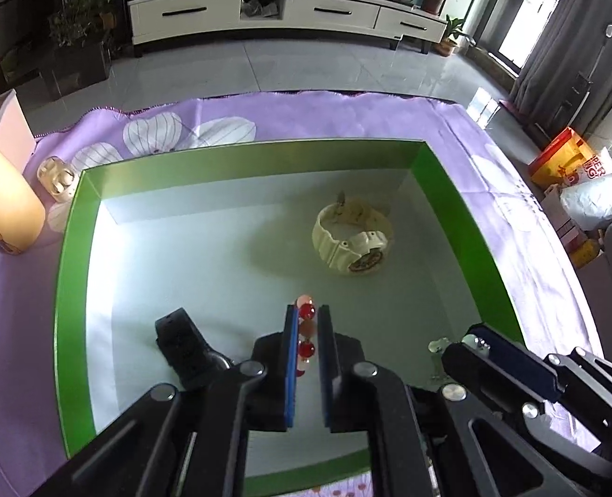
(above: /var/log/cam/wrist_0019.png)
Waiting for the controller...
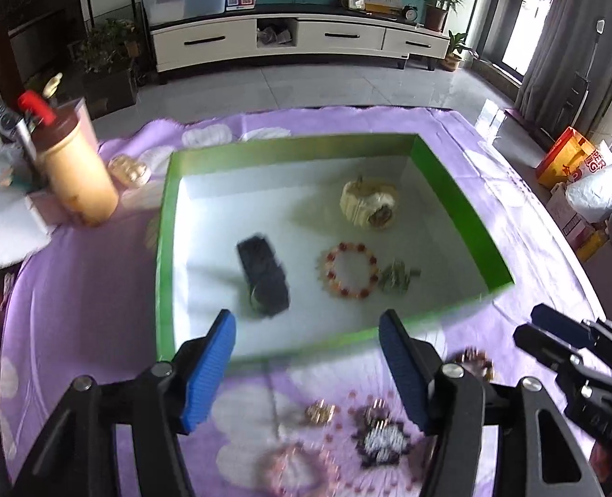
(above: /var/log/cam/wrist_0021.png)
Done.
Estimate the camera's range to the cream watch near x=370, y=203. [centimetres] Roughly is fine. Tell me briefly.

Its depth is about 28 cm.

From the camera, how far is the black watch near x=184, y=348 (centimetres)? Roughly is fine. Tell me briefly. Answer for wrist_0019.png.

Estimated at 13 cm.

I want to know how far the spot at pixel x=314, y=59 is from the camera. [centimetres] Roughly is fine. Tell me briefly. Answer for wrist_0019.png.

131 cm or so.

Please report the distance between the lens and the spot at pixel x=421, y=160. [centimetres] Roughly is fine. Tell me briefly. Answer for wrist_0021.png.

Close to 31 cm.

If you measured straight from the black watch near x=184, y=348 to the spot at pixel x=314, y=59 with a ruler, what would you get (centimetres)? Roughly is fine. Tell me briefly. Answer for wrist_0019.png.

My estimate is 159 cm.

